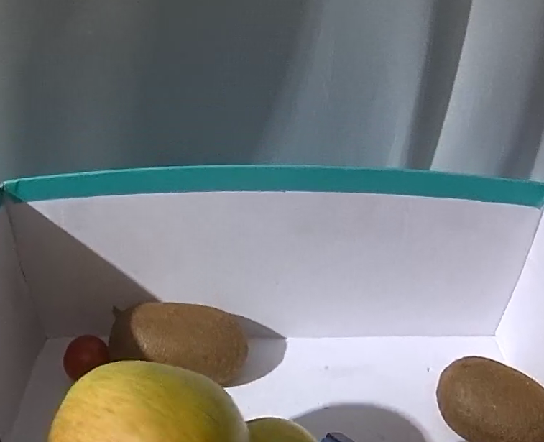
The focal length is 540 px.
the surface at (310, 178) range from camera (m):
0.250
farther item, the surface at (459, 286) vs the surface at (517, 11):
surface at (517, 11)
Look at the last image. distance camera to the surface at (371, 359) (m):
0.295
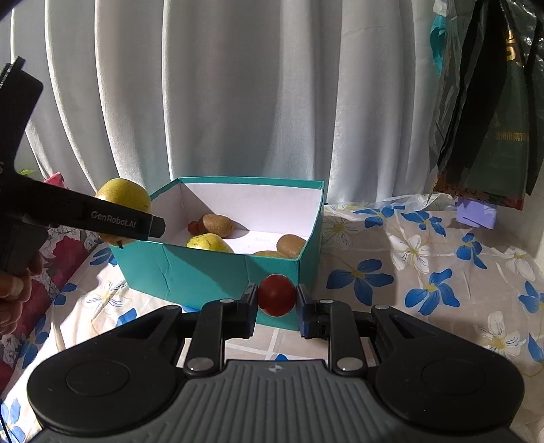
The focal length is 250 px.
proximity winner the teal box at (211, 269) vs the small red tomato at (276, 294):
small red tomato
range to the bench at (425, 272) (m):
0.346
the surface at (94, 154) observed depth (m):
0.475
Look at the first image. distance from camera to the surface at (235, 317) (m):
0.292
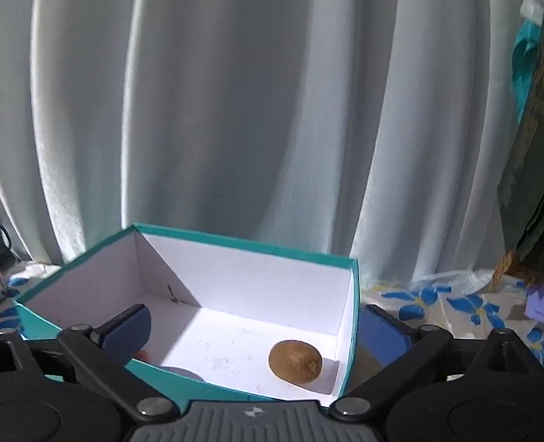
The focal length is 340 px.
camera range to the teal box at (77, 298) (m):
0.323
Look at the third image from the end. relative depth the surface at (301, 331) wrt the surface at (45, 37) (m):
0.059
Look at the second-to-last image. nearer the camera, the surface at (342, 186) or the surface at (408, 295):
surface at (408, 295)
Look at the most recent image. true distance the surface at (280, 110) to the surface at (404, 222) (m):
0.241
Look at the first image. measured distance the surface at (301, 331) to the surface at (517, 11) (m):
0.280
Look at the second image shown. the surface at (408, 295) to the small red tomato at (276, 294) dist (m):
0.269
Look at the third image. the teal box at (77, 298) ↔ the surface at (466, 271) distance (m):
0.580
